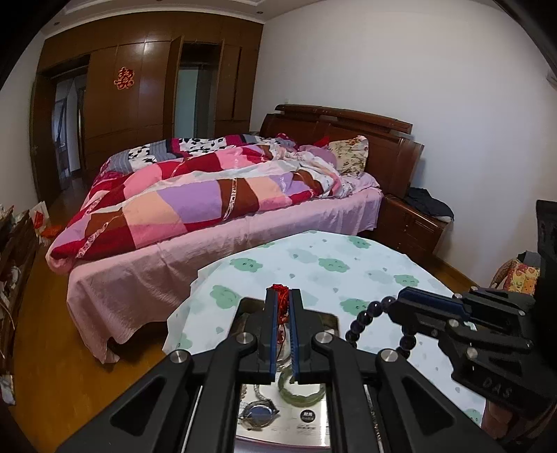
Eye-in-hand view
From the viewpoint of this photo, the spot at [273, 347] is 3.0 in away.
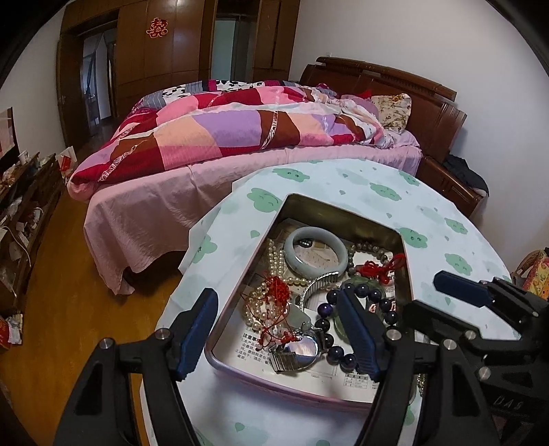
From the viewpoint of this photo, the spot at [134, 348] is 2.5 in away.
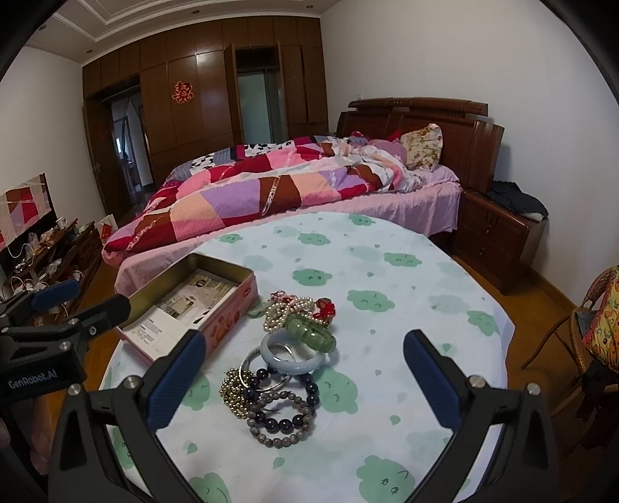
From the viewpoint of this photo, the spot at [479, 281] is 44.5 in away.
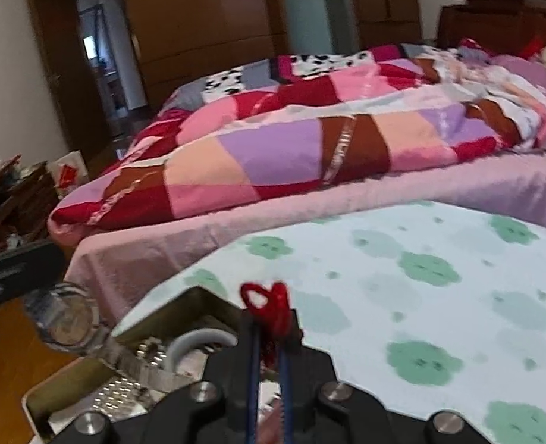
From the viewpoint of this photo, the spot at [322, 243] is 17.2 in away.
